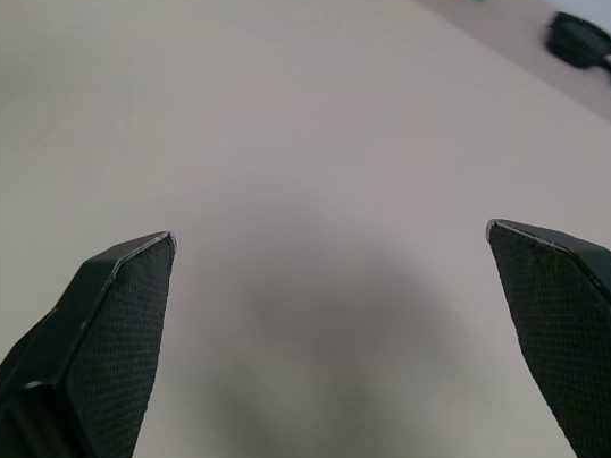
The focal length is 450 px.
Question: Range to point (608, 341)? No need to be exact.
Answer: Approx. 0.07 m.

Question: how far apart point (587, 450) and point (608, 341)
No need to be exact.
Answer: Approx. 0.02 m.

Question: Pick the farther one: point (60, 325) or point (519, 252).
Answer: Point (519, 252).

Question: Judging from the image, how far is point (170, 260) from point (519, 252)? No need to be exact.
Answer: Approx. 0.07 m.

